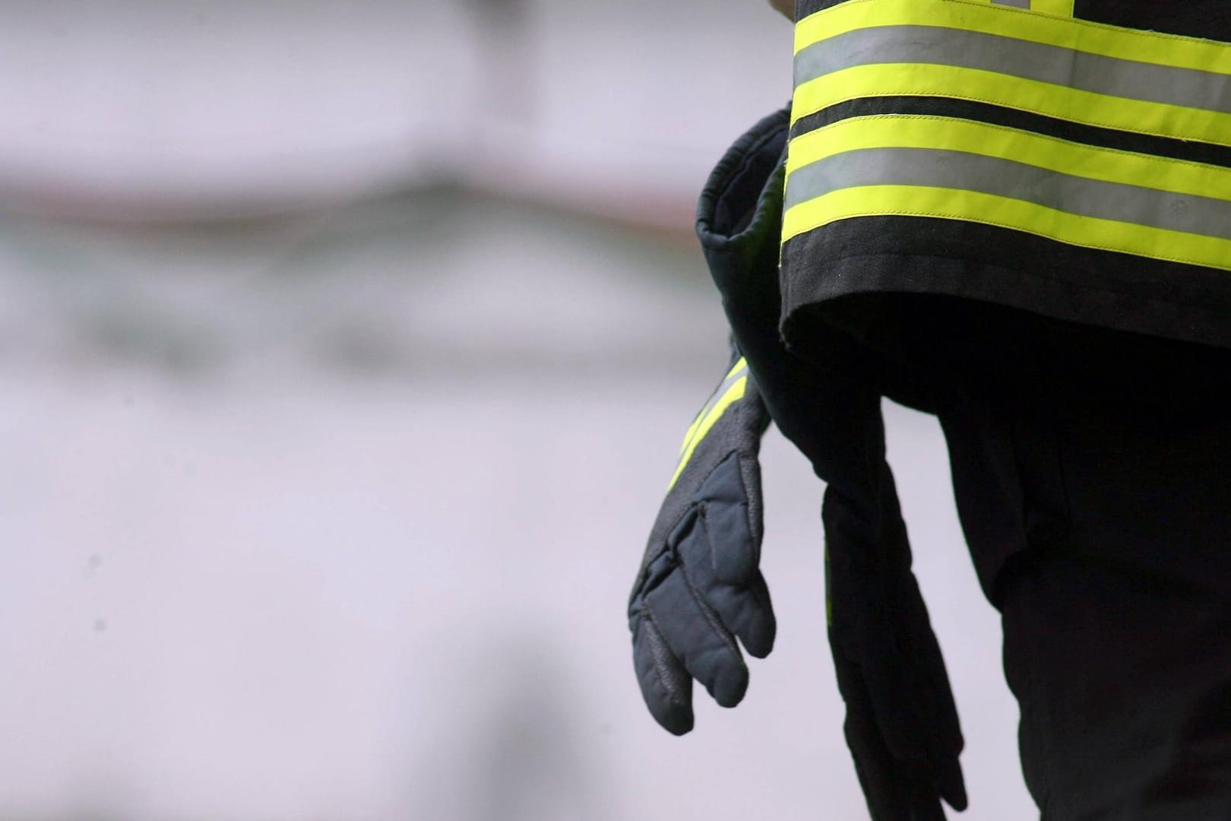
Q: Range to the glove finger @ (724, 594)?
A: 50.6 inches
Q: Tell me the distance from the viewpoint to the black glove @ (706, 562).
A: 52.1 inches
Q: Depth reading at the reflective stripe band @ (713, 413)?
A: 56.8 inches
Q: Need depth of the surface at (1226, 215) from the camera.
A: 43.0 inches
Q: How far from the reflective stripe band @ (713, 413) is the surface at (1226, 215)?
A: 17.6 inches
